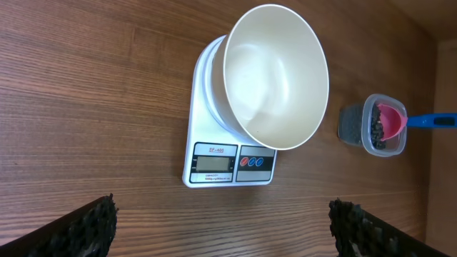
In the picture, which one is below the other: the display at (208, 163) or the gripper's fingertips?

the gripper's fingertips

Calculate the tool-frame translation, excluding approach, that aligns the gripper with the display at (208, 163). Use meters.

left 0.026 meters and down 0.107 meters

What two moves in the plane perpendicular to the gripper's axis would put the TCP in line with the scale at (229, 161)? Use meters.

right 0.001 meters and down 0.113 meters

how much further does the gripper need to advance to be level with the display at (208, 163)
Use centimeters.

approximately 18.9 centimeters

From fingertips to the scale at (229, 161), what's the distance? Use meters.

approximately 0.234 meters

